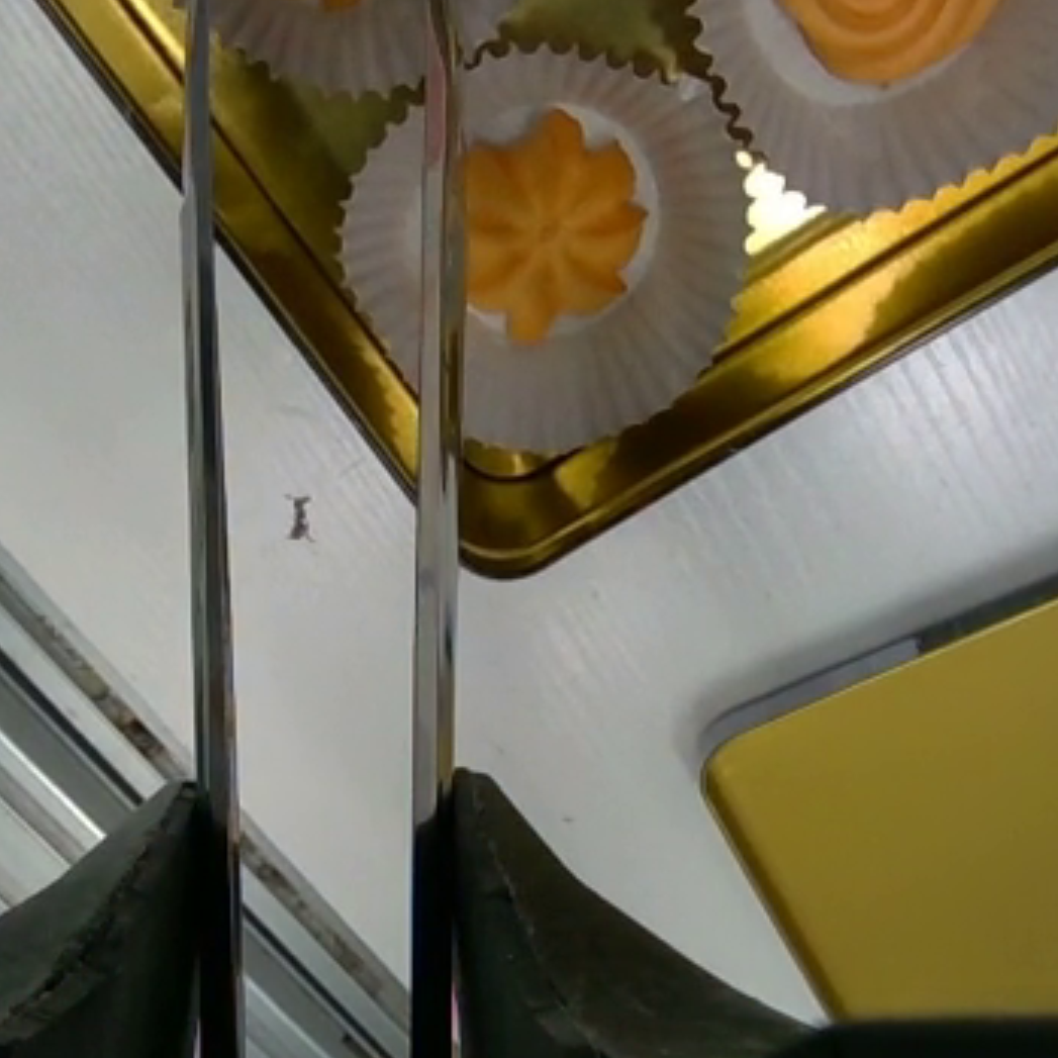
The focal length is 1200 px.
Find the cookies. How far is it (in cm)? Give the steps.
Location: (550, 225)
Edge pixels: (552, 110), (560, 319)
Span in the image = √((560 − 552)² + (319 − 110)²) = 209 px
Actual span ≈ 4.1 cm
Depth = focal length × actual span ÷ span in the image = 1200 × 4.1 ÷ 209 = 23.5 cm
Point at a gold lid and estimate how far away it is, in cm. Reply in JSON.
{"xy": [1035, 789], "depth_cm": 31.7}
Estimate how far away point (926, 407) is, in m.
0.269
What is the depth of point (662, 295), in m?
0.241
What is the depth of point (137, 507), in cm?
30.6
